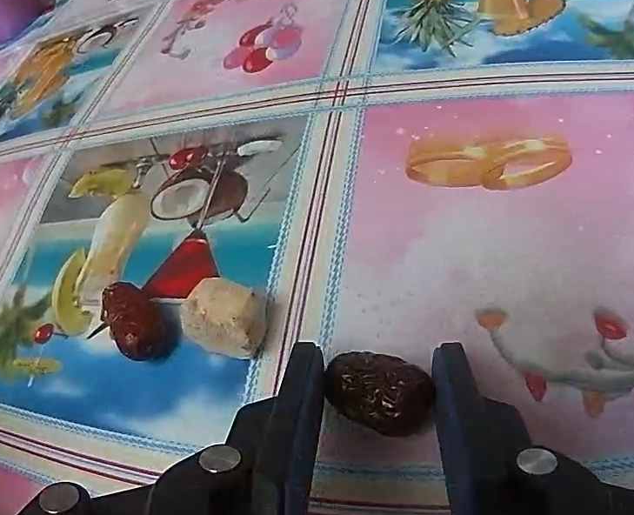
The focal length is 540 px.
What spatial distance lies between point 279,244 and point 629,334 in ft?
0.350

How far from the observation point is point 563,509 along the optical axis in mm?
65

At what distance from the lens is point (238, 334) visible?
138mm

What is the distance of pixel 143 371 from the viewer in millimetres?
157

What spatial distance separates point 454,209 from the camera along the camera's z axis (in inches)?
6.21

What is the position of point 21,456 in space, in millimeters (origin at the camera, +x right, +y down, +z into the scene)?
(-99, 67, 150)

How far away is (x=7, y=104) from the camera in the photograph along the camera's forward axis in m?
0.315

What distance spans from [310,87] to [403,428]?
0.147 metres

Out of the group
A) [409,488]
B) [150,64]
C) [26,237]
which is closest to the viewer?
[409,488]

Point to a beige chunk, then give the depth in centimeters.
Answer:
(227,319), 13.9 centimeters

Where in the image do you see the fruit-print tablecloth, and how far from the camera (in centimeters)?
(550, 232), 14.3 centimeters

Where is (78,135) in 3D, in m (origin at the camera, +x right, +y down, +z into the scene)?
(-0.124, -0.060, 0.251)

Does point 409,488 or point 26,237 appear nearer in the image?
point 409,488

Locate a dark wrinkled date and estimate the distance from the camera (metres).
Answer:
[380, 395], 0.118 metres

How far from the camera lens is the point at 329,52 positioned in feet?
0.742

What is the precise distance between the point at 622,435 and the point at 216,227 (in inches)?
5.51

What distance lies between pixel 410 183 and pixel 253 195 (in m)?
0.055

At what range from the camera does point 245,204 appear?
184mm

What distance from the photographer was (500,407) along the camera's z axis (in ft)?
0.314

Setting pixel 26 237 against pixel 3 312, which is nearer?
pixel 3 312
